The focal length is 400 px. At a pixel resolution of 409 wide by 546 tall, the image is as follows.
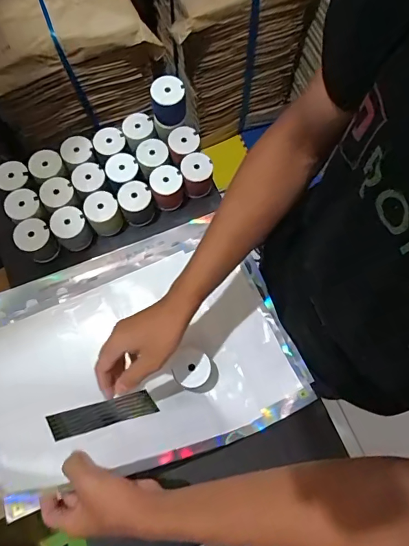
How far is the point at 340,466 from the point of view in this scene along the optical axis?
373 millimetres

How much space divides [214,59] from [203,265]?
0.940 m

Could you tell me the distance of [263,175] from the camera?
446mm

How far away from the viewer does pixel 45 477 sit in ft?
1.510

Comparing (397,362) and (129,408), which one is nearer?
(397,362)

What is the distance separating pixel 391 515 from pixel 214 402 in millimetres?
343

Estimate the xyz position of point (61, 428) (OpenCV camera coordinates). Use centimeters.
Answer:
(-18.6, 20.1, 53.3)

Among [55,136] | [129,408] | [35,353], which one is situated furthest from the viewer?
[55,136]

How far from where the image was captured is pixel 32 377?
63.0 cm

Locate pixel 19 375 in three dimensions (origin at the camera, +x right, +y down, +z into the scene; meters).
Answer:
(-0.286, 0.156, 0.627)

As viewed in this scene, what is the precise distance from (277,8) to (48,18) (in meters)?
0.649

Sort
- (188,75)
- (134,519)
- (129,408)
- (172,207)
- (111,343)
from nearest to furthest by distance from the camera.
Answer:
(134,519) → (111,343) → (129,408) → (172,207) → (188,75)

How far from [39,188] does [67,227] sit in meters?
0.086

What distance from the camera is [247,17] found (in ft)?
3.548

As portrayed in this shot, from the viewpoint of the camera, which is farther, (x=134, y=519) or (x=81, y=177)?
(x=81, y=177)

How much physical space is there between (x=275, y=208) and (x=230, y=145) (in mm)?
1217

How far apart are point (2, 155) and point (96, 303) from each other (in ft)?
1.652

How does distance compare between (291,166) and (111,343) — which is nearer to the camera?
(291,166)

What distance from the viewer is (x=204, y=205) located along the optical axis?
0.733 m

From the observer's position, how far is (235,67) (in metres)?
1.242

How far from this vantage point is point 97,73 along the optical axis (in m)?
0.876

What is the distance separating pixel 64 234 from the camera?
0.644m

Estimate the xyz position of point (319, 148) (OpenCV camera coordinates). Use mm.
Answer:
(123, -134, 428)
